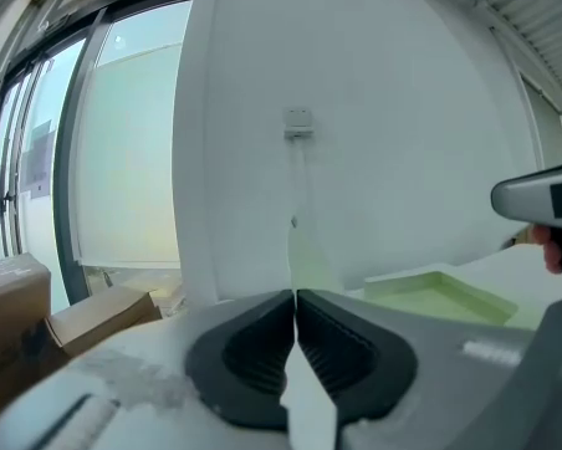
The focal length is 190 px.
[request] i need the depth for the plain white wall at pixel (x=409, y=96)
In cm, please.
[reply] 50.7 cm
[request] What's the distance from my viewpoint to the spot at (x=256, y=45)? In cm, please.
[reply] 45.4 cm
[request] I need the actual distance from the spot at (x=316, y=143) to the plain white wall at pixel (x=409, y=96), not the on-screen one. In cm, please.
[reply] 43.9 cm
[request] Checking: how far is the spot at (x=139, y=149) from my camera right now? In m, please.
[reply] 0.766 m
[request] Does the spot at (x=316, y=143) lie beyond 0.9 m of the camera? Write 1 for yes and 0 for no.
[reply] 0
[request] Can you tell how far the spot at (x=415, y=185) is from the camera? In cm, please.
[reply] 54.9 cm
